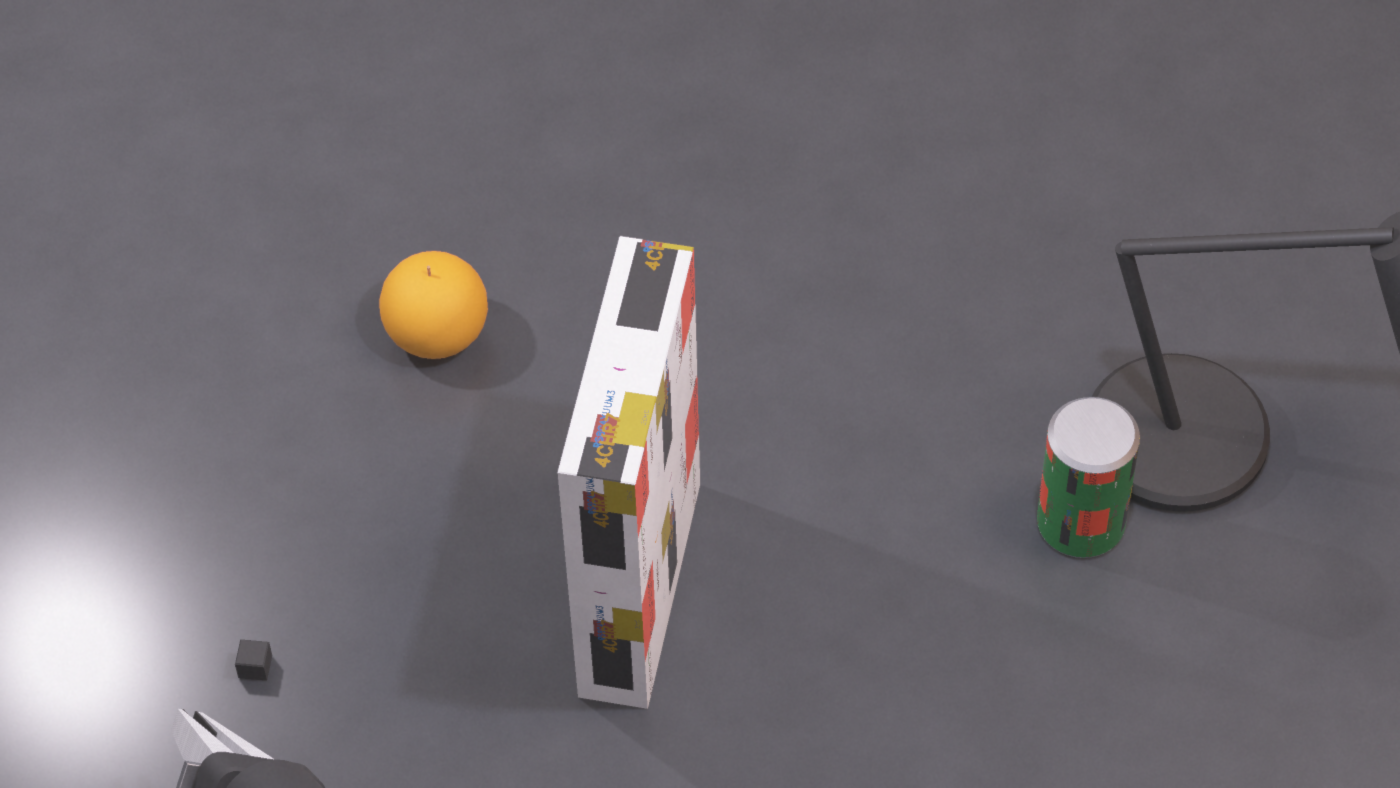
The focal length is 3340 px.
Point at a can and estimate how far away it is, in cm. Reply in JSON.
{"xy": [1087, 476], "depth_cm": 238.3}
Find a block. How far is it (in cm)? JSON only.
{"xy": [253, 660], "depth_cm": 241.2}
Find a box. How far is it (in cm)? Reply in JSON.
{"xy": [631, 471], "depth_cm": 217.1}
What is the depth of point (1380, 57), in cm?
274.9
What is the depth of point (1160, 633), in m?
2.438
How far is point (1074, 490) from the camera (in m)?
2.402
